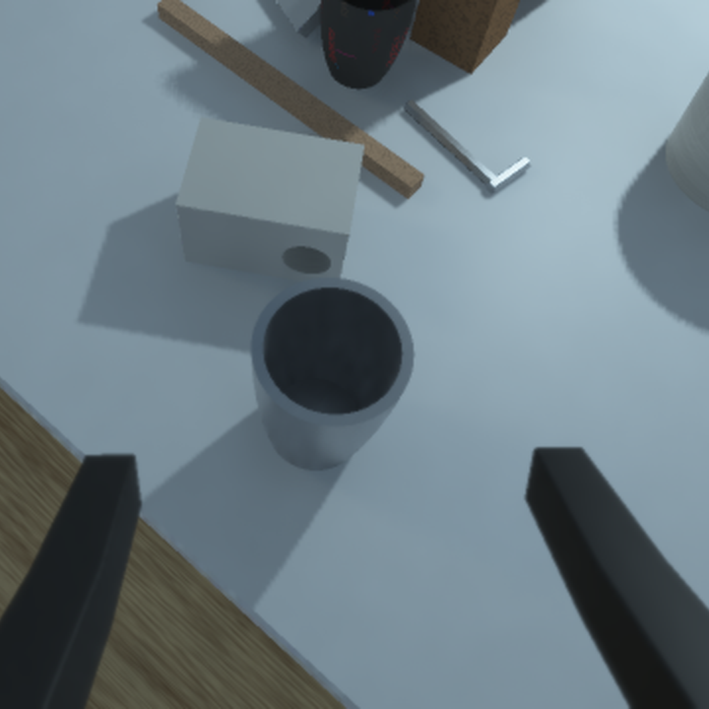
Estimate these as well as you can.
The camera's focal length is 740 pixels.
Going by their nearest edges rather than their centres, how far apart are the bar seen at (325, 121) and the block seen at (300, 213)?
25 millimetres

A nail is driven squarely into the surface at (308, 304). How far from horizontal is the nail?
2 degrees

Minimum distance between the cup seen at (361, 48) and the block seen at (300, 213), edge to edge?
75 millimetres

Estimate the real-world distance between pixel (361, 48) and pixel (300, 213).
124 millimetres

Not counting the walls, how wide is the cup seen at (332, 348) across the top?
53 millimetres

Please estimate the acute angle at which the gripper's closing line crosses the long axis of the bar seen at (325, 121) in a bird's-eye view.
43 degrees

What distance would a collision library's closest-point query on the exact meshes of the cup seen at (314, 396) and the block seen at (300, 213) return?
47 millimetres

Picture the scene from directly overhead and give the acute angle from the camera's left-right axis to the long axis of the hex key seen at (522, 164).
49 degrees

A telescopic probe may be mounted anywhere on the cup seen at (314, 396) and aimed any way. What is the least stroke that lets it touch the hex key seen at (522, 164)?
147 millimetres

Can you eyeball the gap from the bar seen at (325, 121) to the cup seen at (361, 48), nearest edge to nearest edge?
22 millimetres

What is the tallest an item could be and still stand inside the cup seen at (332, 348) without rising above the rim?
78 millimetres

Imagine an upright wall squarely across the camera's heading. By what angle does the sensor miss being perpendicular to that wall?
25 degrees

